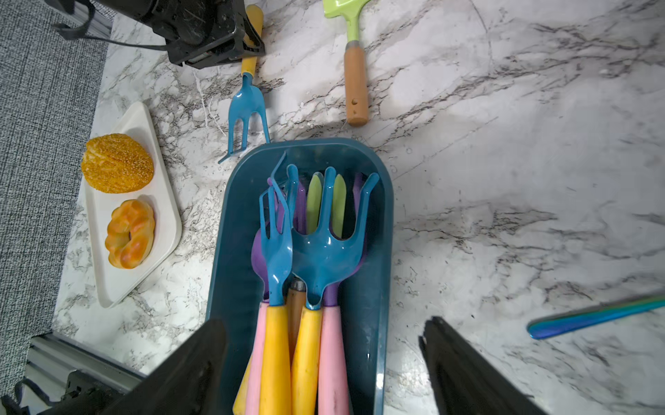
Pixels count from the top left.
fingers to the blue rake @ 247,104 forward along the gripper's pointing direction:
10.1 inches.
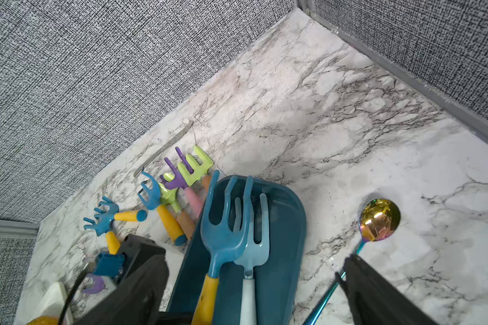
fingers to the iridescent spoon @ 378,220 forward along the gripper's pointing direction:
4.4 inches.
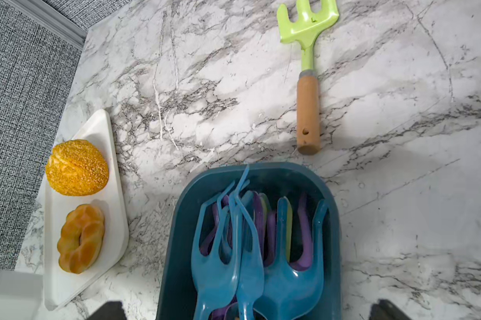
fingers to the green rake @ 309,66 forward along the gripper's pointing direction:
9.8 inches.
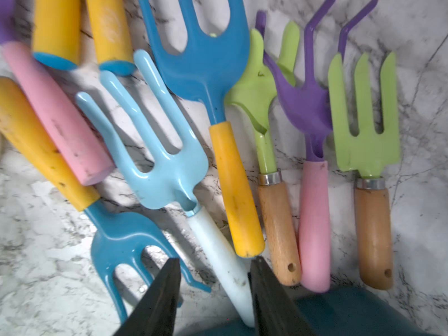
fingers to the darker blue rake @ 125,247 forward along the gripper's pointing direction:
1.8 inches.
